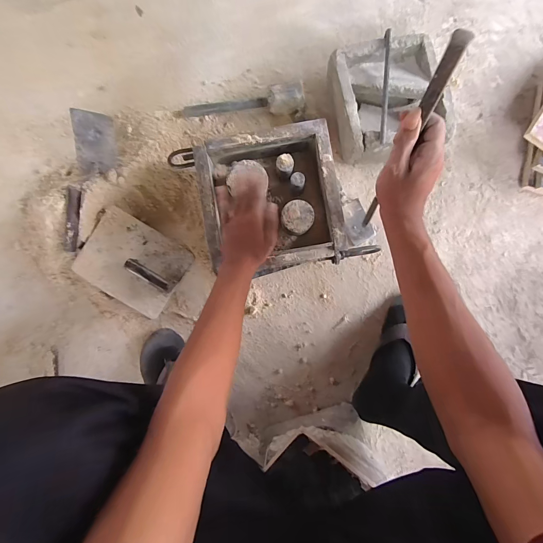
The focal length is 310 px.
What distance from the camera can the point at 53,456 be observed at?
241 millimetres

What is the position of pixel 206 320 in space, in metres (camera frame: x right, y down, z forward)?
(-0.085, 0.064, 0.399)

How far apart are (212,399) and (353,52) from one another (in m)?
0.652

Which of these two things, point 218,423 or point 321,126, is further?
point 321,126

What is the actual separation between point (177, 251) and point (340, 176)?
0.395 meters

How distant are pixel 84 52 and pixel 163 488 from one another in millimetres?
955

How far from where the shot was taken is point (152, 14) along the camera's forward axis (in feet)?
2.434

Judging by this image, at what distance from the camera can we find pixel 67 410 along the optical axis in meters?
0.263

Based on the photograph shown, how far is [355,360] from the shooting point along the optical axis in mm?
657

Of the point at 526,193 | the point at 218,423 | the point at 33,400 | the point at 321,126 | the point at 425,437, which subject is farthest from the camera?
the point at 526,193

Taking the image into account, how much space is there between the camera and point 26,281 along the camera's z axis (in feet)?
2.236

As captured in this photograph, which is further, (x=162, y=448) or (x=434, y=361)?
(x=434, y=361)

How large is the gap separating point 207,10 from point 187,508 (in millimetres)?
929

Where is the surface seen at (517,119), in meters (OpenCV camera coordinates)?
(0.543, -0.335, 0.674)

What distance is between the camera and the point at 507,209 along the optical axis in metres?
0.655

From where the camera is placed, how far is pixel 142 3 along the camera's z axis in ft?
2.447

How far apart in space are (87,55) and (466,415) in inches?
40.82

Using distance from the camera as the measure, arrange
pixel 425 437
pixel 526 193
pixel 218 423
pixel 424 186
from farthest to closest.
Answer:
pixel 526 193, pixel 425 437, pixel 424 186, pixel 218 423

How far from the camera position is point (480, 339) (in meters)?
0.330

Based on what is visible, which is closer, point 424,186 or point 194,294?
point 424,186

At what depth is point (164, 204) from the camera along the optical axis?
26.72 inches

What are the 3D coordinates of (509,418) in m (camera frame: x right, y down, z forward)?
(0.227, 0.140, 0.291)

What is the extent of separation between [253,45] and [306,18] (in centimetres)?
13.3
